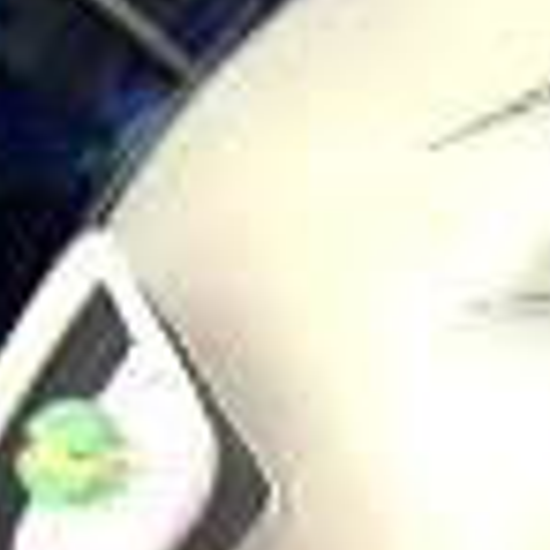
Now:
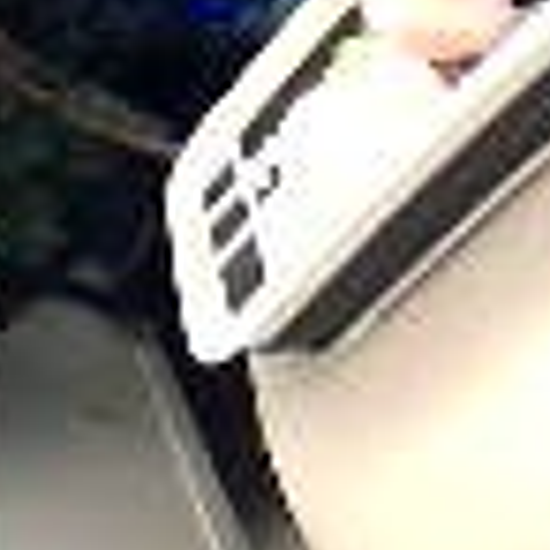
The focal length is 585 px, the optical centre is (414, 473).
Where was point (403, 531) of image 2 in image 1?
out of view
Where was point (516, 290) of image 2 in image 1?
out of view
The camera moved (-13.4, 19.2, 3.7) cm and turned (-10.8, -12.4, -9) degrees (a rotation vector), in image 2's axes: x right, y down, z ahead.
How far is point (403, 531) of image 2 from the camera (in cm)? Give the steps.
Same point in image 1: out of view, so can't triangulate
Depth by eye ≈ 41.1 cm
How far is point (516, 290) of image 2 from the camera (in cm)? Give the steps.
Same point in image 1: out of view, so can't triangulate
Depth by eye ≈ 38.5 cm
